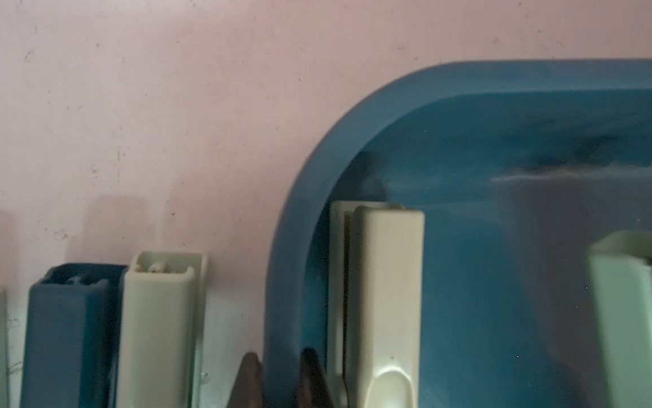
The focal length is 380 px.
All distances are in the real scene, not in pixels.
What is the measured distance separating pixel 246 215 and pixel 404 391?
0.256 feet

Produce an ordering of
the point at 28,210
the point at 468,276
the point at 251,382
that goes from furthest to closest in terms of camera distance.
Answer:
the point at 468,276
the point at 28,210
the point at 251,382

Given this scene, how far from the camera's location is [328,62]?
15.4 centimetres

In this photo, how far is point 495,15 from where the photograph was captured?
17.4 cm

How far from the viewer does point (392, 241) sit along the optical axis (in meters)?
0.133

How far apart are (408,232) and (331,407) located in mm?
66

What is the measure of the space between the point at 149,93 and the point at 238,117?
3.5 cm

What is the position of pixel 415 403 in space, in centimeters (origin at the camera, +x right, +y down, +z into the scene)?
(2.8, 6.1, 14.0)

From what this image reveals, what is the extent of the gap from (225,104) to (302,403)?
10.2 centimetres

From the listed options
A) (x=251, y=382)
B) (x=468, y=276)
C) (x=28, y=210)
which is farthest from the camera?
(x=468, y=276)

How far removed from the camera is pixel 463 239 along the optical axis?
0.171m

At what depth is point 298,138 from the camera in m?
0.152

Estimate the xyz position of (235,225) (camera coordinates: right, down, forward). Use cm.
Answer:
(-3.6, 0.7, 14.7)

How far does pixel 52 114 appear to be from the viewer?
125 millimetres

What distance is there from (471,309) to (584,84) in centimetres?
9.6

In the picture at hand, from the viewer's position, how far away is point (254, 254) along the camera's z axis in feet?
0.492

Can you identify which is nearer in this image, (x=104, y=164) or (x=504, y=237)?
(x=104, y=164)

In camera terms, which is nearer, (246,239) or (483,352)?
(246,239)

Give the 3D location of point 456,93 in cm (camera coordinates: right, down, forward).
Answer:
(3.1, -2.6, 9.7)

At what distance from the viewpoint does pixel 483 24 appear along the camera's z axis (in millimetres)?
172

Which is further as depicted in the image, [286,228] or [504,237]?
[504,237]

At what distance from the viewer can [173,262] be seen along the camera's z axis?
0.136m

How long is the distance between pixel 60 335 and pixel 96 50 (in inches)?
3.71
